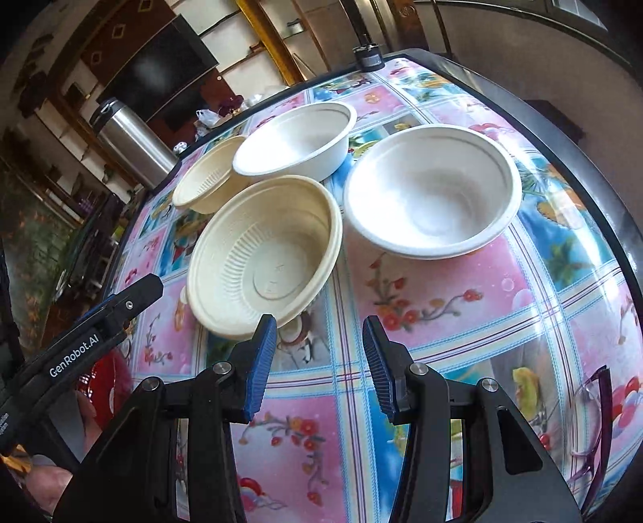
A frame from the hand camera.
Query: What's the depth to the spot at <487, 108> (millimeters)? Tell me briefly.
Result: Seen from the camera, the spot at <487, 108> lies at a depth of 215mm.
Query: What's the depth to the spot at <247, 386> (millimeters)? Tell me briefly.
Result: The camera is separated from the spot at <247, 386> by 72mm.
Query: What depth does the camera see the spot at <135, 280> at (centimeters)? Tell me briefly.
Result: The distance from the camera to the spot at <135, 280> is 36cm.
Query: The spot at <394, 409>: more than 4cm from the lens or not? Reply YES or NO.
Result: YES
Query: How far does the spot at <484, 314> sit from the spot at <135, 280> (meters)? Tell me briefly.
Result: The Euclidean distance from the spot at <135, 280> to the spot at <484, 314> measures 0.49m.
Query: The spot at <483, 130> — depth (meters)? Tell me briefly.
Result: The distance between the lens and the spot at <483, 130> is 0.20m.
